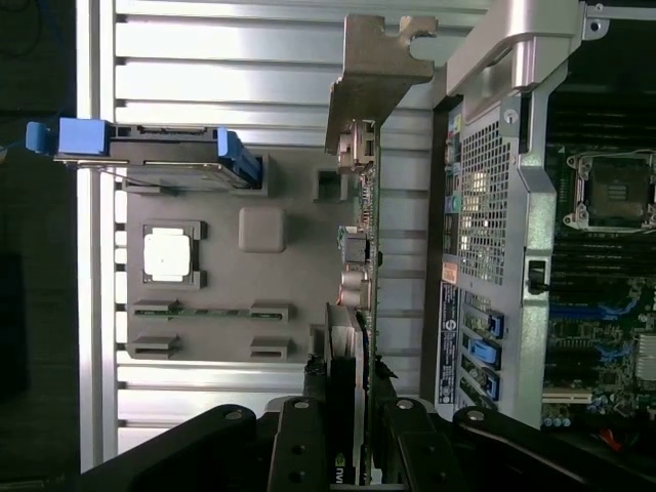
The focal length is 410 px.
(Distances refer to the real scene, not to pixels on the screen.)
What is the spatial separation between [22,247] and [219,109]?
47.07 inches

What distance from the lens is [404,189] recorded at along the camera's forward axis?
15.62 inches

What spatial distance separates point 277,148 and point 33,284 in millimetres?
1225

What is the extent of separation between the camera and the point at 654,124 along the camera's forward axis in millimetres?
375

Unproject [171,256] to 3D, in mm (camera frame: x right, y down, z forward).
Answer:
(-144, 6, 374)

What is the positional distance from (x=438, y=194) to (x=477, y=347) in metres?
0.157

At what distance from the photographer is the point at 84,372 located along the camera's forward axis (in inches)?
15.86

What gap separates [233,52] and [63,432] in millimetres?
1366

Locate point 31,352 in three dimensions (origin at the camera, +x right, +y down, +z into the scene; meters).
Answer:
(-0.924, 0.317, 1.246)

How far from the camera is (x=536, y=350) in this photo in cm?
23.5

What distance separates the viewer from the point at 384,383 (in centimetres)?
12.9

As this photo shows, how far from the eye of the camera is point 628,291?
0.387 meters

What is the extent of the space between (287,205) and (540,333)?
24.4cm

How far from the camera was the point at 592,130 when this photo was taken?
1.234 ft

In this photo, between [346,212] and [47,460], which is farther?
[47,460]

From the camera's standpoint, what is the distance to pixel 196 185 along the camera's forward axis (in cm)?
33.8

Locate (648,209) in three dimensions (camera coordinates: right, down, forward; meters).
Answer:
(0.306, -0.039, 0.380)

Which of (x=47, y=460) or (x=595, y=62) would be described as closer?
(x=595, y=62)

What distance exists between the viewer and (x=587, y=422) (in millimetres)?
385

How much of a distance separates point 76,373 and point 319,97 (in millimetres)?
1268

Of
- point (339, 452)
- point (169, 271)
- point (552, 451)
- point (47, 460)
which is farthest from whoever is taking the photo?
point (47, 460)

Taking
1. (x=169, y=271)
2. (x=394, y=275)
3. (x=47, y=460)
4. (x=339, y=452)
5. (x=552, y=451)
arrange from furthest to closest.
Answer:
(x=47, y=460) → (x=394, y=275) → (x=169, y=271) → (x=339, y=452) → (x=552, y=451)

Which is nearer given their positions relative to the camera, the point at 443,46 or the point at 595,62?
the point at 595,62
